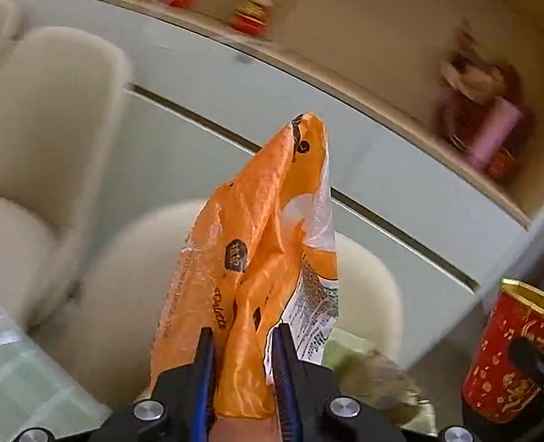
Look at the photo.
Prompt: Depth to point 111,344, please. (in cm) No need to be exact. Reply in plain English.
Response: The estimated depth of point 111,344 from the camera is 30 cm.

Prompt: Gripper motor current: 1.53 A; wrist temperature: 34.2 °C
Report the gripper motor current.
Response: The gripper motor current is 1.53 A.

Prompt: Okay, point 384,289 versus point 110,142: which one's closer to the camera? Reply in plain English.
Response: Of point 384,289 and point 110,142, the shallower in depth is point 384,289.

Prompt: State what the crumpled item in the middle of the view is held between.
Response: The black gripper fingers

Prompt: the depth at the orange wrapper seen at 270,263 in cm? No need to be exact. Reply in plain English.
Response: The depth at the orange wrapper seen at 270,263 is 12 cm.

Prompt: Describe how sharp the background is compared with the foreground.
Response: Background blurred, foreground sharper

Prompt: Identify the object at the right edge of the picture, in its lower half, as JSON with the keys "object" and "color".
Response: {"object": "can or cup with gold markings", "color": "red"}

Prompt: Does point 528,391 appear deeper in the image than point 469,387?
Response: no

